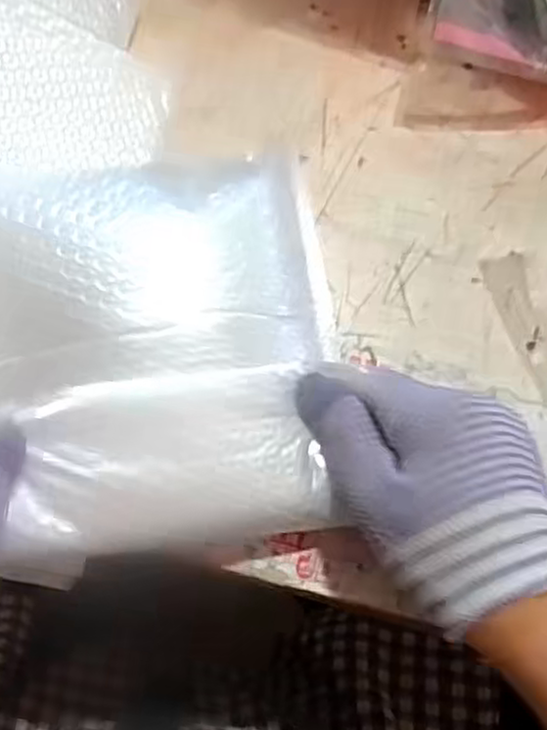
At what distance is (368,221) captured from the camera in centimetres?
42.5

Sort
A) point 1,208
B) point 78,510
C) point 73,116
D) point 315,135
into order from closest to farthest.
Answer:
point 78,510 < point 1,208 < point 73,116 < point 315,135

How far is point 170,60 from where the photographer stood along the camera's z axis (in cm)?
44.3

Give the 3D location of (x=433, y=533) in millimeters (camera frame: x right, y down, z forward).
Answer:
(60, 66, 290)

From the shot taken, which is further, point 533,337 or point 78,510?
point 533,337

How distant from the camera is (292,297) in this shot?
35.1cm

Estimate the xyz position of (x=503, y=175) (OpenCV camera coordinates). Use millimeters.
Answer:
(122, -100, 449)

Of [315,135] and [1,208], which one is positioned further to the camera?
[315,135]

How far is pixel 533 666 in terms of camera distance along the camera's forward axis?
28.6 cm

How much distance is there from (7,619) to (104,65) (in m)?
0.385

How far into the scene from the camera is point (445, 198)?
1.437 ft

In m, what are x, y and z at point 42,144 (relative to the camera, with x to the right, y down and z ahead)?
(-0.119, -0.111, 0.377)

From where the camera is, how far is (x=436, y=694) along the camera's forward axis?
504mm

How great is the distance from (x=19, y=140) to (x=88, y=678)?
0.356m

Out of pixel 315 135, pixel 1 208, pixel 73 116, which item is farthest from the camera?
pixel 315 135

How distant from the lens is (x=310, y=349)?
34.9cm

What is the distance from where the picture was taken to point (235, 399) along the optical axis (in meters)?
0.322

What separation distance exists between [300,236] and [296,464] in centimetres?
11.3

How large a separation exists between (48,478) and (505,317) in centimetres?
25.4

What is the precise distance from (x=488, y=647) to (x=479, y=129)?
293 millimetres

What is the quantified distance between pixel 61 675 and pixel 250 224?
343 mm

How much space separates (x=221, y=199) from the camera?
34.5 centimetres

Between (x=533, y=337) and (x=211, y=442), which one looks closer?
(x=211, y=442)
